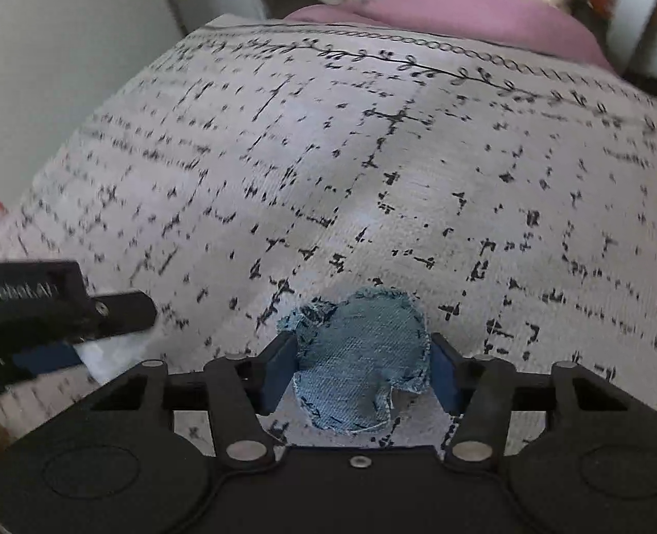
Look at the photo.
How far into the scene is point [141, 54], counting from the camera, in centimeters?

110.7 centimeters

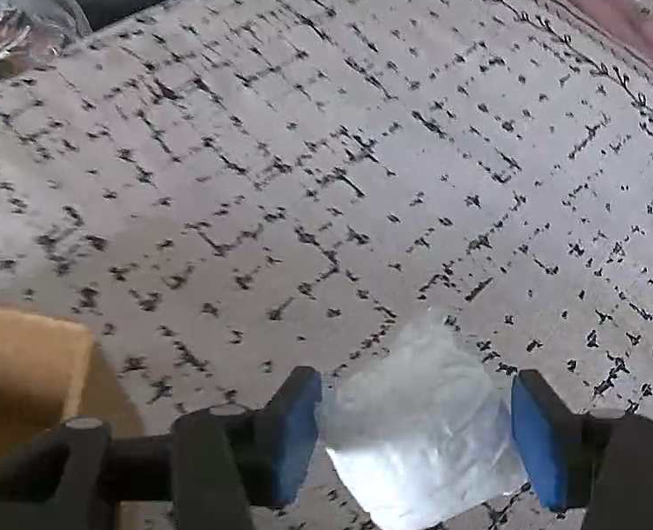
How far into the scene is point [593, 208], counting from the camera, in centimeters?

35.4 centimeters

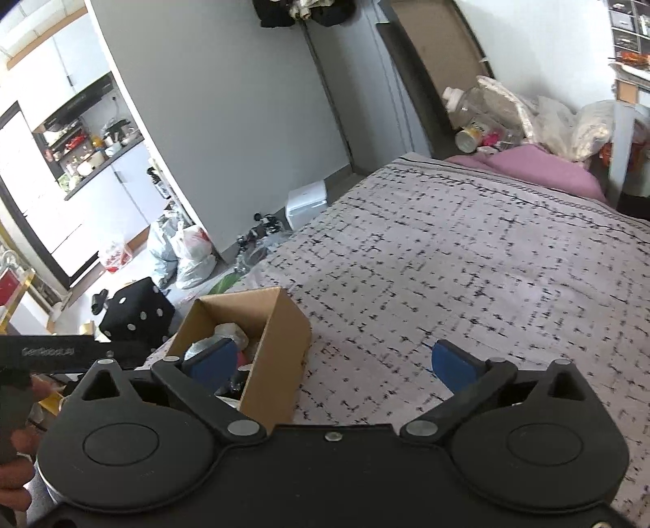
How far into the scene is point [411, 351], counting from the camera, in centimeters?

32.9 centimeters

